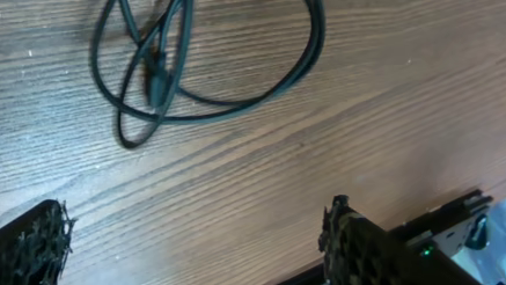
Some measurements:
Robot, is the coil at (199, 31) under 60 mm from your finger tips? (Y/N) N.
